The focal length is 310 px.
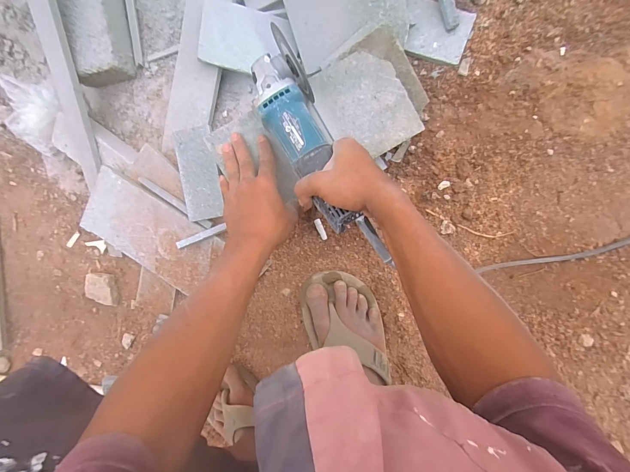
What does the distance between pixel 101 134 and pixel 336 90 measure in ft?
1.438

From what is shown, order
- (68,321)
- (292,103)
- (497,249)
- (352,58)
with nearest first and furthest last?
(292,103) < (352,58) < (497,249) < (68,321)

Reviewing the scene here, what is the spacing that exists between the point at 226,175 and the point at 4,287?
1.977 ft

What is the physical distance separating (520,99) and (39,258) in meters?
0.956

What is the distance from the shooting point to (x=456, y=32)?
49.8cm

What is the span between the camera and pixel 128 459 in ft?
0.711

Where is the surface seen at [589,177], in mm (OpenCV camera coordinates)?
(420, -90, 477)

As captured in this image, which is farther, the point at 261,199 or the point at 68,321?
the point at 68,321

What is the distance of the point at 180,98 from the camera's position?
20.62 inches

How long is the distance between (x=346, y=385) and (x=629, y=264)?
57.6 cm

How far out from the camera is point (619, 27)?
0.492m

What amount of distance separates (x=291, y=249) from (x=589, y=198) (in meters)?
0.471

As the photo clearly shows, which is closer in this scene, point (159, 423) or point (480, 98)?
point (159, 423)

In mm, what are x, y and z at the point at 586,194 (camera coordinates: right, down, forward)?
(417, -64, 478)

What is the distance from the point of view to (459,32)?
19.60 inches

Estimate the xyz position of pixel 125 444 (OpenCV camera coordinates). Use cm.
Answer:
(-13.4, 14.7, 22.0)

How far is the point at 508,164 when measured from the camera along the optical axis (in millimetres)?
501

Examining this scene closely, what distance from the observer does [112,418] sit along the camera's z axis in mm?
233

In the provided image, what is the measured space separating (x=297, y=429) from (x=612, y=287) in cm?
58.6

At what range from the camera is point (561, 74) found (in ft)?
1.602

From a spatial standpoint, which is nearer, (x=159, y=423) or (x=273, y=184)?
(x=159, y=423)

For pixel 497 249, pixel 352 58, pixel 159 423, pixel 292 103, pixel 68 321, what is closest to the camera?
pixel 159 423

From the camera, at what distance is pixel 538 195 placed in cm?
49.7
